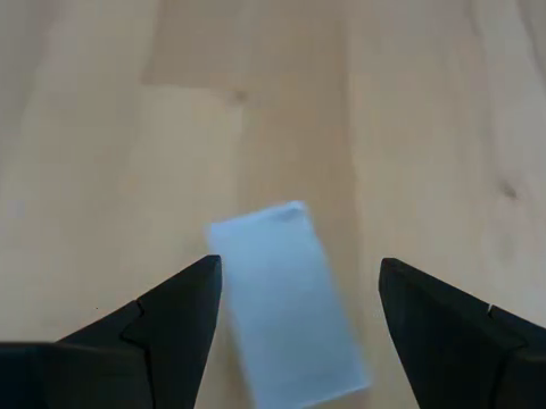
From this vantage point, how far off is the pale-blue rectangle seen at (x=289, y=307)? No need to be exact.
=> 115 mm
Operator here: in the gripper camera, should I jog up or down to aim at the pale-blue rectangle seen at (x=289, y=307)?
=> down
